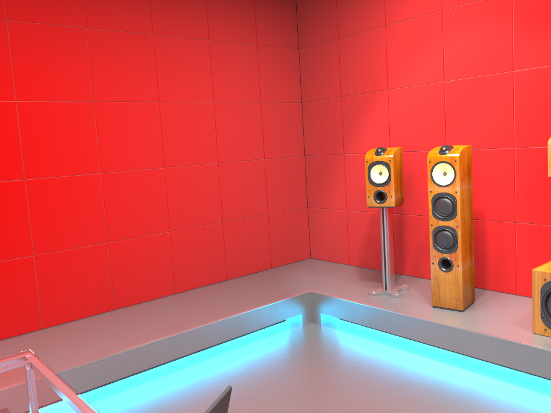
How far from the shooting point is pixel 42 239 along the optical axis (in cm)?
341

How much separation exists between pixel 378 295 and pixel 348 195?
1.13 metres

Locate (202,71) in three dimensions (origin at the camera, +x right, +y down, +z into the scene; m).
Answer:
(-0.59, -1.09, 4.14)

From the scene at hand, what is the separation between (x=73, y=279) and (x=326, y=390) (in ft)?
6.18

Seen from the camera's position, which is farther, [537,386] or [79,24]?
[79,24]

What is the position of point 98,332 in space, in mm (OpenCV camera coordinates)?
(-1137, 807, 3313)

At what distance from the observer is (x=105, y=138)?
3651 millimetres

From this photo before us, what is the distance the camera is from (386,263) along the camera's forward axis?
146 inches

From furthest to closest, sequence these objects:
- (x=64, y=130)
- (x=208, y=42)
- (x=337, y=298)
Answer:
1. (x=208, y=42)
2. (x=337, y=298)
3. (x=64, y=130)

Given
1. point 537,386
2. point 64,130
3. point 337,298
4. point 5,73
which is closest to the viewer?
point 537,386

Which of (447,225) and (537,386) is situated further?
(447,225)

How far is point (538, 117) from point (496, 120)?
277 millimetres

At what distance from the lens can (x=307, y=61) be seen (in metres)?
4.74

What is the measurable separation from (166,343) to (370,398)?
125 centimetres

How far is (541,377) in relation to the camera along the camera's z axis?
287cm

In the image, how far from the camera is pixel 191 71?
4076 millimetres

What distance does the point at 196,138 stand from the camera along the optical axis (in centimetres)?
414

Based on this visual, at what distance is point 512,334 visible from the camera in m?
2.85

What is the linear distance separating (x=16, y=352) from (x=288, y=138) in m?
2.82

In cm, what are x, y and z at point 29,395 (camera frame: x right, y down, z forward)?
(-72, 55, 151)

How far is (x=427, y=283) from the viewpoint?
12.9 ft

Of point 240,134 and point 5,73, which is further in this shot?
point 240,134

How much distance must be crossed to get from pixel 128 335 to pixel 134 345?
0.19m
